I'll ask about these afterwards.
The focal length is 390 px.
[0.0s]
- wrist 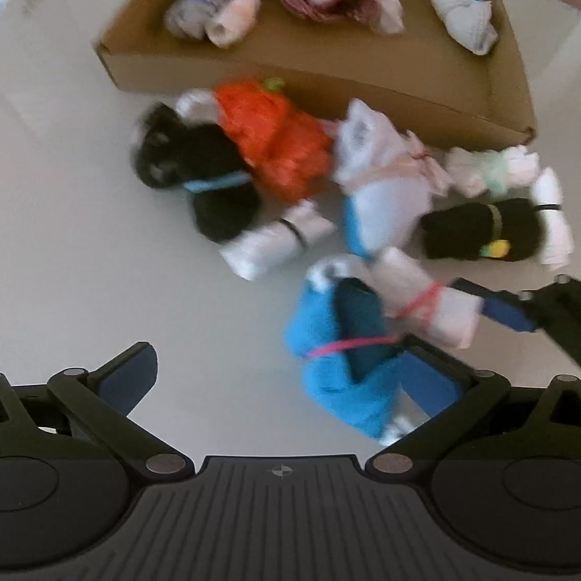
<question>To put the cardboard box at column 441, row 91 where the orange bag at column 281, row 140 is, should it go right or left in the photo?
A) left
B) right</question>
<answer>A</answer>
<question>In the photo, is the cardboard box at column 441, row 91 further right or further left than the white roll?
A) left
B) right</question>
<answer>B</answer>
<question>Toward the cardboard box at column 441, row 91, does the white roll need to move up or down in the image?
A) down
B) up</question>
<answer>B</answer>
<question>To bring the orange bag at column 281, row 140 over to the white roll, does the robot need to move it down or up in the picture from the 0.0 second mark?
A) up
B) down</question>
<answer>B</answer>
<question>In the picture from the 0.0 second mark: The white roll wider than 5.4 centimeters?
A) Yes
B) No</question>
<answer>B</answer>
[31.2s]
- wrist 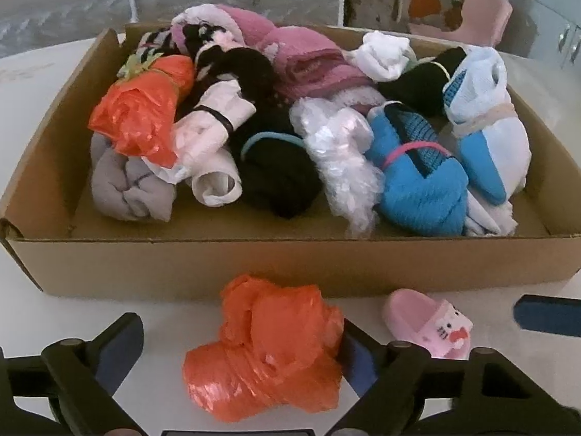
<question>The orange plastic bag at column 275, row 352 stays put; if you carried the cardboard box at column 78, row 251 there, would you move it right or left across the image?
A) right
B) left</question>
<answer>A</answer>
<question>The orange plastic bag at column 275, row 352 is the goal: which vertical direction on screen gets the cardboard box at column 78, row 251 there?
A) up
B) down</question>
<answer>B</answer>
